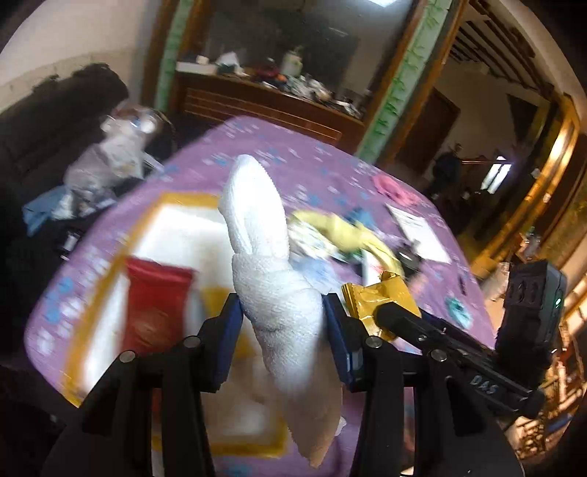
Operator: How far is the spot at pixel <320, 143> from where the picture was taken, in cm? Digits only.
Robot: 73.3
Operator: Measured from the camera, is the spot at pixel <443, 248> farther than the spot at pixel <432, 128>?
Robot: No.
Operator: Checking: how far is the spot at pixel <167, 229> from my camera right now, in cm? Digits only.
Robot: 27.3
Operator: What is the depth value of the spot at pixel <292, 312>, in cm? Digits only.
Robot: 11.0
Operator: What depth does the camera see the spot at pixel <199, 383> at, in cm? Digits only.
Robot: 6.1
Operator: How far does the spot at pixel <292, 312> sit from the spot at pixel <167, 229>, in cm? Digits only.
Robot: 23.4
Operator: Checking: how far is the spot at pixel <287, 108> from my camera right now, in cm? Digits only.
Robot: 108.8
